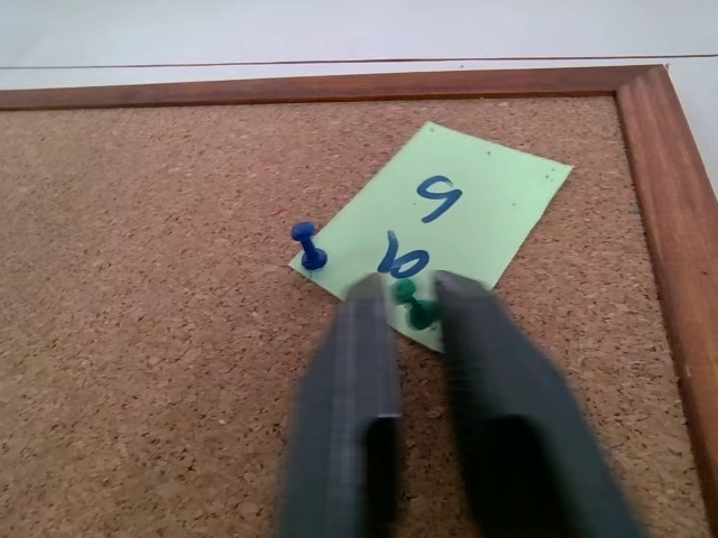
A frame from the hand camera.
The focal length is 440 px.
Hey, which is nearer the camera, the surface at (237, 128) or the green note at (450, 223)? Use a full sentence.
Of the two, the surface at (237, 128) and the green note at (450, 223), the one nearest the camera is the green note at (450, 223).
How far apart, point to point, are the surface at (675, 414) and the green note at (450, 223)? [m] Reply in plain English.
Straight-line distance, the surface at (675, 414) to the green note at (450, 223): 0.071 m.
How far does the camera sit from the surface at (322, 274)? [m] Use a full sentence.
The scene depth at the surface at (322, 274) is 0.129 m.
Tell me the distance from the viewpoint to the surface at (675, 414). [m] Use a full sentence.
The surface at (675, 414) is at a depth of 0.093 m.
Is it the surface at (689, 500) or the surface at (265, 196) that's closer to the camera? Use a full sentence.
In the comparison between the surface at (689, 500) and the surface at (265, 196), the closer to the camera is the surface at (689, 500).
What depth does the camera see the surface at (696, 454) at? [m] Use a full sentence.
From the look of it, the surface at (696, 454) is 0.087 m from the camera.
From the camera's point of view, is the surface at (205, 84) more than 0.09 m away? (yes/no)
yes
